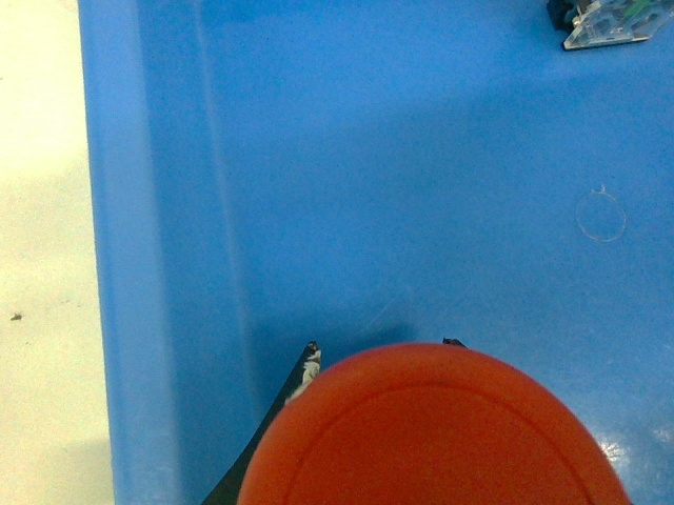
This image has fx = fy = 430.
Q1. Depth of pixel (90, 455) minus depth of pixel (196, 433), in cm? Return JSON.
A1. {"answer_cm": 2}

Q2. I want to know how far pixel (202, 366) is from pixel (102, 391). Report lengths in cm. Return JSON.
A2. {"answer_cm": 4}

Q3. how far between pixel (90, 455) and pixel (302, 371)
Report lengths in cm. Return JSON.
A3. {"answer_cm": 6}

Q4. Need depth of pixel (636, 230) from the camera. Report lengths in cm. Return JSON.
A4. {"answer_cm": 13}

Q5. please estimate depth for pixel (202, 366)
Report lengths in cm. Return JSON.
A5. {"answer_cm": 10}

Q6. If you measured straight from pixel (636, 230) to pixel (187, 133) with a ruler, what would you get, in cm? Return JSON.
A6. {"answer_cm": 13}

